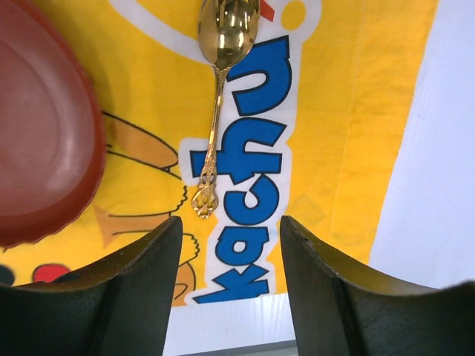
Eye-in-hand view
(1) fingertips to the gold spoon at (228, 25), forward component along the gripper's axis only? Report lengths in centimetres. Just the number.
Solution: 8.1
